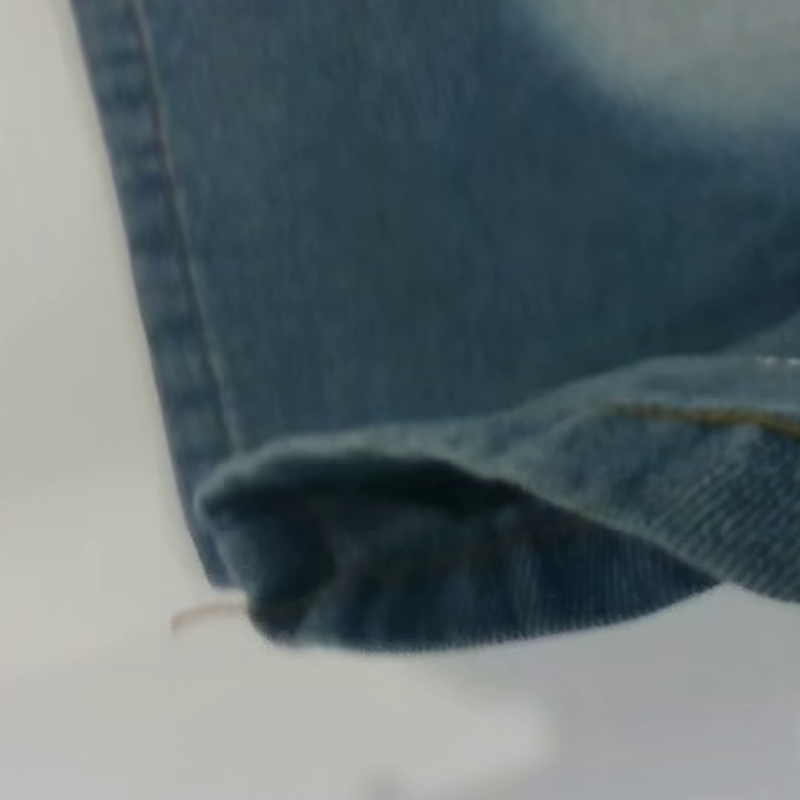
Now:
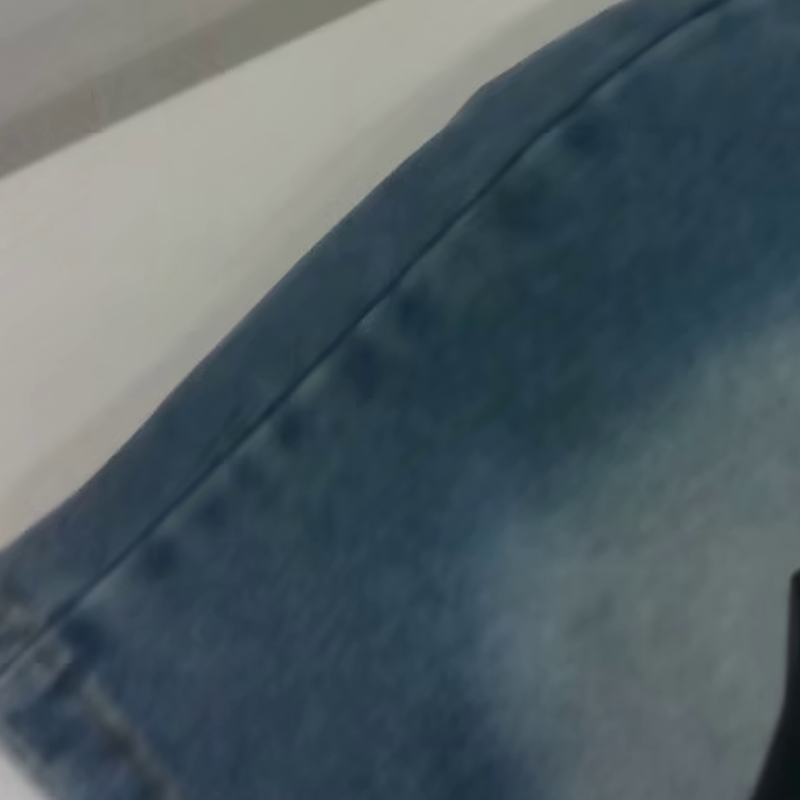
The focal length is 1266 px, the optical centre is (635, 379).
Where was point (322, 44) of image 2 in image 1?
out of view
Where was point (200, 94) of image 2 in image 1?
out of view
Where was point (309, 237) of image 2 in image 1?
out of view
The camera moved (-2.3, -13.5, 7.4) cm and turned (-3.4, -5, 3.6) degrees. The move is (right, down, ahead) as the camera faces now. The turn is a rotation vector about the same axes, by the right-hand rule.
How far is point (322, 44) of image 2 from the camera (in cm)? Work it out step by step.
Same point in image 1: out of view, so can't triangulate
Estimated depth ≈ 30.5 cm
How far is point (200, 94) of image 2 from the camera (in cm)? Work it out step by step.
Same point in image 1: out of view, so can't triangulate
Estimated depth ≈ 30.5 cm
